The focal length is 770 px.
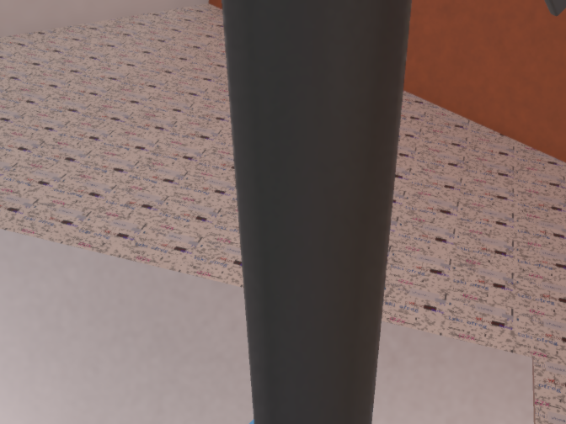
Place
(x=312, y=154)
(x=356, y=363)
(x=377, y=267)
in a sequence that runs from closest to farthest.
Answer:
(x=312, y=154)
(x=377, y=267)
(x=356, y=363)

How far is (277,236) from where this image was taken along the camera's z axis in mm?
294

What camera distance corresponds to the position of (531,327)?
226.3 centimetres

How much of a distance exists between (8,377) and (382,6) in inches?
21.17

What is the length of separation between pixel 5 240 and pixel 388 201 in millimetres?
629

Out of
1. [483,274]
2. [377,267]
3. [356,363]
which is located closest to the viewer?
[377,267]

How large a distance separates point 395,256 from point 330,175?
7.464 ft

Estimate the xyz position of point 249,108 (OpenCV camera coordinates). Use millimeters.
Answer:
(-11, -35, 263)

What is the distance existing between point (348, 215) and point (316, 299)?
0.044 metres

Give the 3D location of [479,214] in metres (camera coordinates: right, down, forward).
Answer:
(0.703, 0.010, 2.794)

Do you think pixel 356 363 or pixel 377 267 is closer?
pixel 377 267

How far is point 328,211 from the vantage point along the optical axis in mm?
280

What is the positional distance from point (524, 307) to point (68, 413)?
6.366ft

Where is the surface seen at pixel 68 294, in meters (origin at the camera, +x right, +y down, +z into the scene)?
(-0.212, 0.082, 0.759)

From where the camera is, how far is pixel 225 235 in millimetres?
2515

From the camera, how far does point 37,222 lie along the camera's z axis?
247.3 centimetres

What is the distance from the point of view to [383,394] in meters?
0.685

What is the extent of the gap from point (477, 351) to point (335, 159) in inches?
21.05

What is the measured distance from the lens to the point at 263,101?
256 millimetres

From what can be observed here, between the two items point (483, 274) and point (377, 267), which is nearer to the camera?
point (377, 267)

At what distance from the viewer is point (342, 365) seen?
342mm

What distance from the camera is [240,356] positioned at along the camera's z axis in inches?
27.90
